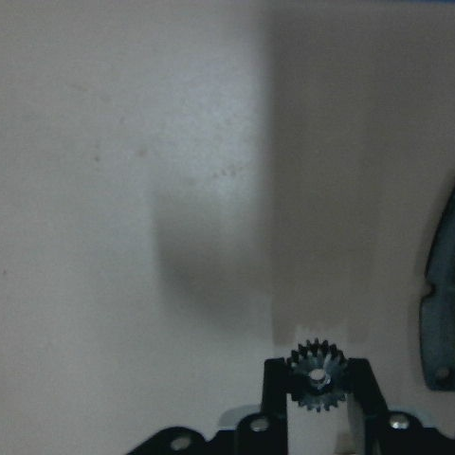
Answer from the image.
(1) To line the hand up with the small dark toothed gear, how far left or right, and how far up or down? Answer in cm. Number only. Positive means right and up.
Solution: 0.0, 1.2
